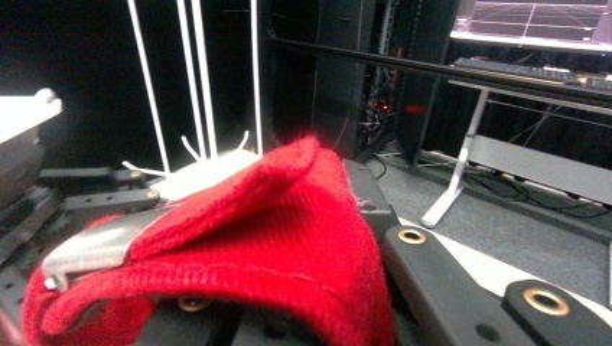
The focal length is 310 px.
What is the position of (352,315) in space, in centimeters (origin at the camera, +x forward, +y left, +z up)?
(5.7, -0.9, -2.6)

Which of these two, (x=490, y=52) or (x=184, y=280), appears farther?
(x=490, y=52)

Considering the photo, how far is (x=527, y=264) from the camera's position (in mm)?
1386

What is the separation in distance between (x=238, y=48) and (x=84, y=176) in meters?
1.445

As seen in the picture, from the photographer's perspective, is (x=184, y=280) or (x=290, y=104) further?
(x=290, y=104)

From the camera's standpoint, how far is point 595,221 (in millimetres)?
1692

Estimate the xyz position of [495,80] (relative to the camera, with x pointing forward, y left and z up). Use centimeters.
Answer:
(100.1, -61.1, 29.8)

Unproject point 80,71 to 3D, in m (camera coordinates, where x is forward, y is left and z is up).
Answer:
(0.856, 0.620, 0.279)

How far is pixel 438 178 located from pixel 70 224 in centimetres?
207.6

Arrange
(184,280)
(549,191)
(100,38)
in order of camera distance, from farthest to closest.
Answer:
(549,191)
(100,38)
(184,280)

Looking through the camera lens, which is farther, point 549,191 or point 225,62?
point 549,191

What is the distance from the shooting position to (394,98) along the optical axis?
2.136 metres

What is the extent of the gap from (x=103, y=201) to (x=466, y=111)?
7.101 feet

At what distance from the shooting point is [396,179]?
1969mm

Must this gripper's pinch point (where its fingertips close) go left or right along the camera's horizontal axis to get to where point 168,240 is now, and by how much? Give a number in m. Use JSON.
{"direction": "left", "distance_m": 0.037}

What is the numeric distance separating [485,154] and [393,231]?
5.971ft

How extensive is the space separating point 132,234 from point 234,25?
60.95 inches

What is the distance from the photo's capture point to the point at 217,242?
0.216 feet

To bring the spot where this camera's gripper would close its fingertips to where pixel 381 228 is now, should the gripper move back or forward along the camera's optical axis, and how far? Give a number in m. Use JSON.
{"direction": "back", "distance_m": 0.027}

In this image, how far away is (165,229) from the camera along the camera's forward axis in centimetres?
6.5

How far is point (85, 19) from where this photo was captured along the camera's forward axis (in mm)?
828

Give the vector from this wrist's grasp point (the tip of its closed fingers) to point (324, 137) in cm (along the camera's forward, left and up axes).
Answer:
(176.4, -10.2, 21.5)

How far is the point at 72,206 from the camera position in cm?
17.2

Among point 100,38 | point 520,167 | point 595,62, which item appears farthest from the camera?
point 520,167

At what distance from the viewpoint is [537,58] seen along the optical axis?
1.325 m

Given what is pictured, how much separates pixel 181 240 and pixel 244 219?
0.014 meters

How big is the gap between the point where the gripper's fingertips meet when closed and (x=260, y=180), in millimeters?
50
